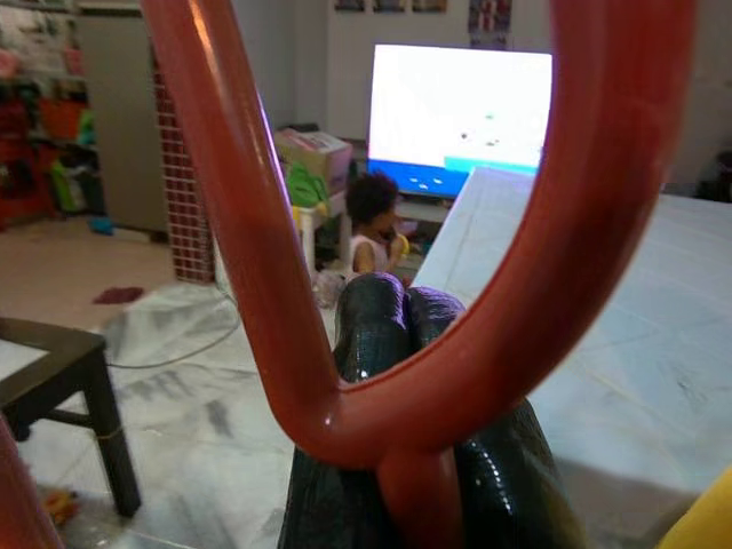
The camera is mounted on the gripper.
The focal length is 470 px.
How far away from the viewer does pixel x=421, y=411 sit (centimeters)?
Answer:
6.4
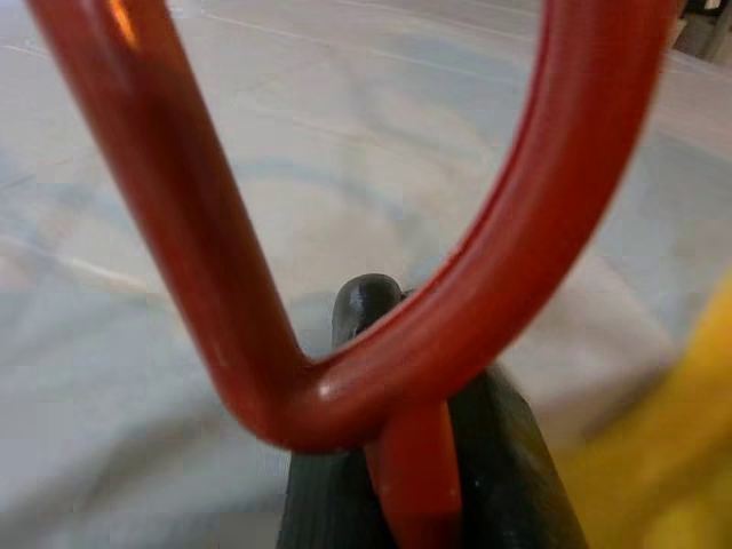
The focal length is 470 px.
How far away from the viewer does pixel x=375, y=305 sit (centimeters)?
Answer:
8.1
